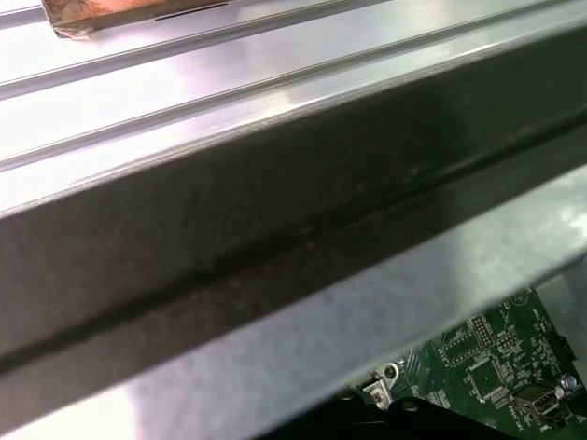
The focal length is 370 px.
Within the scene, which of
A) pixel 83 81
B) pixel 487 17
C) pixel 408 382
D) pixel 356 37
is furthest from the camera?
pixel 487 17

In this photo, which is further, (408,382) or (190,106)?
(190,106)

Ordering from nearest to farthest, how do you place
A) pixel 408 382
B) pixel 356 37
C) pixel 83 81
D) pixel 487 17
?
pixel 408 382, pixel 83 81, pixel 356 37, pixel 487 17

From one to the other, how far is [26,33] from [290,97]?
0.482ft

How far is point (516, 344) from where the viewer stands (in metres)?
0.192

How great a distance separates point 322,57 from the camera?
0.747ft

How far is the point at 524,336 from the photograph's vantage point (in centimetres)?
19.4

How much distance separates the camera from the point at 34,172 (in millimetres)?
182

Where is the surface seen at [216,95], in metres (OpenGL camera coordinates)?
(-0.043, 0.071, -0.210)

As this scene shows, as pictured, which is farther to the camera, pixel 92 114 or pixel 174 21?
pixel 174 21

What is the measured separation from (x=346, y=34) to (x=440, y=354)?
195mm

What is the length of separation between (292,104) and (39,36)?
0.142 meters

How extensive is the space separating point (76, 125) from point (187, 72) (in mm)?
66

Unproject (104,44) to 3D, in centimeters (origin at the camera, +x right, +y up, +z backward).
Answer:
(-10.5, 9.8, -20.4)

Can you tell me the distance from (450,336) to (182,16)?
0.761 ft

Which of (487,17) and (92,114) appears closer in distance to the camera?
(92,114)

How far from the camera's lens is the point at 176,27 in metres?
0.215

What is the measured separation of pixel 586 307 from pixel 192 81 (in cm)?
26.8

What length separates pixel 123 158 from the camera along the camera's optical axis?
19.3cm

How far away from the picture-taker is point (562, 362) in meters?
0.194

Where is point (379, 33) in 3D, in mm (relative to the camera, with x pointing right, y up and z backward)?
(55, 120, -239)

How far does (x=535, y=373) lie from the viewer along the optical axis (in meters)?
0.191

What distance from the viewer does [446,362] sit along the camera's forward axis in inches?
7.19
